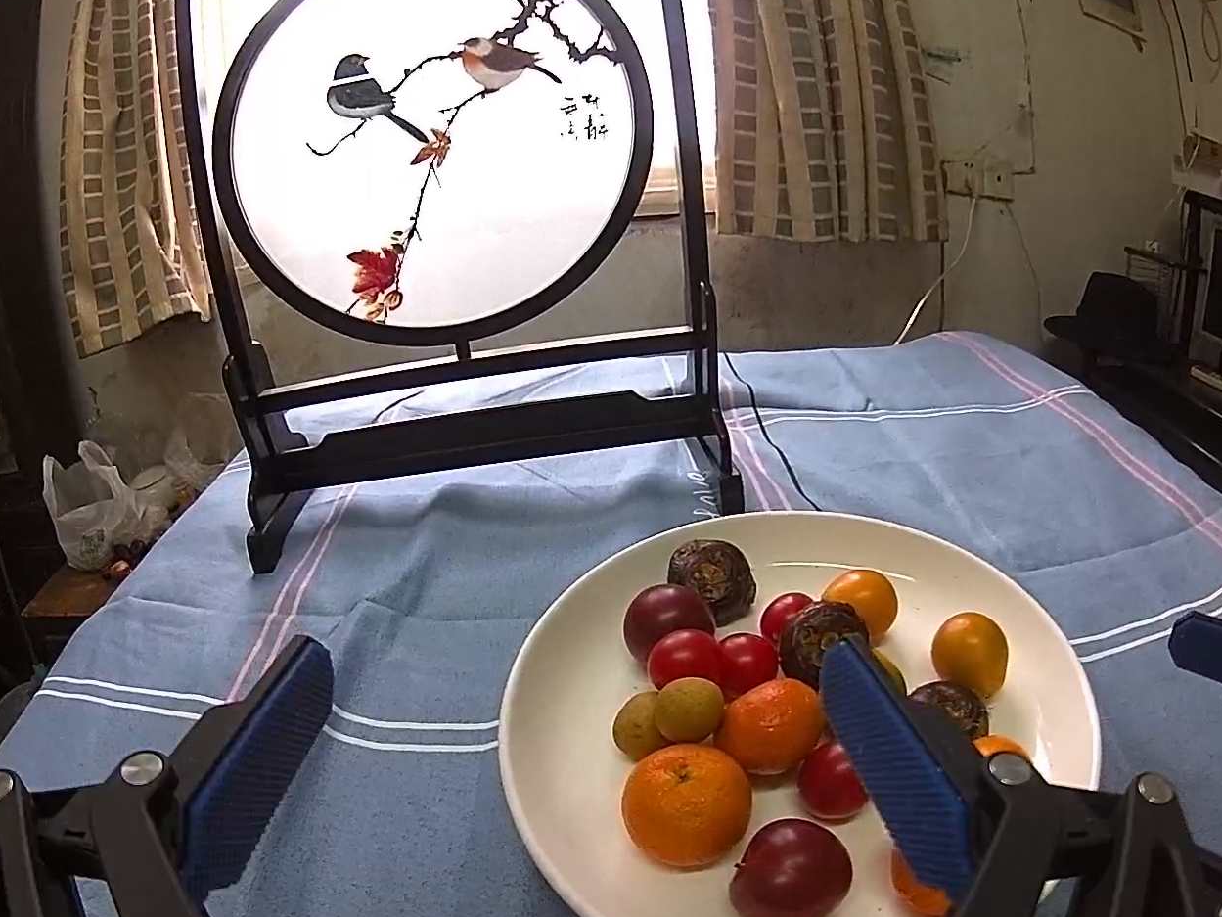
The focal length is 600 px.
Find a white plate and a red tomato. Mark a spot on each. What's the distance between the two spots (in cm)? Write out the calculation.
White plate: at (565, 770), depth ≈ 22.0 cm
Red tomato: at (690, 651), depth ≈ 23.0 cm
Gap across the image ≈ 6.9 cm
Depth gap = 23.0 − 22.0 = 1.0 cm
Total distance = √(gap across the image² + depth gap²) = √(6.9² + 1.0²) = 7.0 cm
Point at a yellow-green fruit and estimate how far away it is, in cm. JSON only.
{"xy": [690, 709], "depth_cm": 20.3}
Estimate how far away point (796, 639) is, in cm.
23.8
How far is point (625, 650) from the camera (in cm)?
28.1
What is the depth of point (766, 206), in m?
0.880
